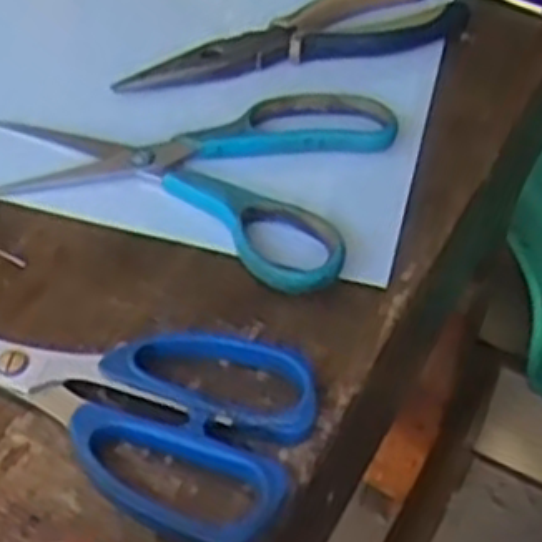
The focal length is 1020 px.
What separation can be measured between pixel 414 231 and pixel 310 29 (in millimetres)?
145

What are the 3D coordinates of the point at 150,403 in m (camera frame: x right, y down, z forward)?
(-0.043, 0.047, 0.369)

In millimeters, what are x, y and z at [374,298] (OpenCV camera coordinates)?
(42, 11, 421)

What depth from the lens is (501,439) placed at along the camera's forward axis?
113.9 cm

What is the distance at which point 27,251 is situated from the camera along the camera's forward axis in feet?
1.403

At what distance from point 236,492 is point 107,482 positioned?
4.5cm

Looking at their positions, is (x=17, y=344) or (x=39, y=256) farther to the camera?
(x=39, y=256)

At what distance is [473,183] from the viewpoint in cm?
47.4

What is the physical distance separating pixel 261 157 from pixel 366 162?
1.91 inches

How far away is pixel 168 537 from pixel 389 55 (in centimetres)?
29.5

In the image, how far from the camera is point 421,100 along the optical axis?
1.689 feet

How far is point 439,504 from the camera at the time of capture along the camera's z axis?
968 mm

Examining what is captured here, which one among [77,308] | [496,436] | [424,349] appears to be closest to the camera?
[77,308]

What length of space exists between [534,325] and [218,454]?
2.337ft

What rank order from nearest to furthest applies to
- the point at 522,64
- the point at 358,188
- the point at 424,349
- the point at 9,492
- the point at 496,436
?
the point at 9,492
the point at 358,188
the point at 522,64
the point at 424,349
the point at 496,436

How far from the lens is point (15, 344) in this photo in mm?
382

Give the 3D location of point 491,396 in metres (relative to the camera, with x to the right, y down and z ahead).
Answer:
(0.220, 0.124, 1.066)

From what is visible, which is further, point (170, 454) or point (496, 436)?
point (496, 436)

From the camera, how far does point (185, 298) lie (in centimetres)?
41.8

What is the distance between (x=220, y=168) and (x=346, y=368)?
121mm

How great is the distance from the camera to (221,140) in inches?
18.51

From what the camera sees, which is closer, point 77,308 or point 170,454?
point 170,454

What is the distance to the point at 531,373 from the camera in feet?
3.401
